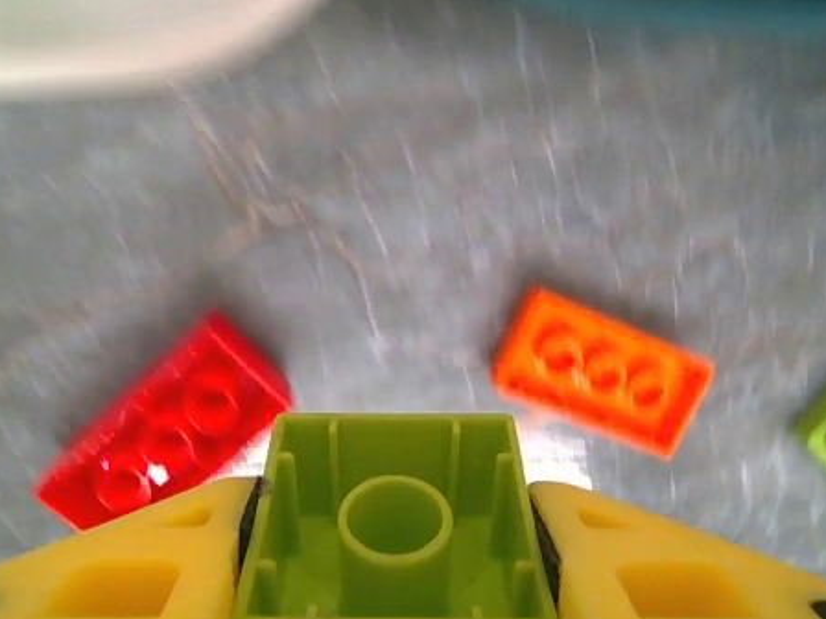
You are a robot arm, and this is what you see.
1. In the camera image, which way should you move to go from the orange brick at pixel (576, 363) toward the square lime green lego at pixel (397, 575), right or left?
Left
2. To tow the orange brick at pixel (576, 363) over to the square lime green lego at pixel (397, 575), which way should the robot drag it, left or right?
Left
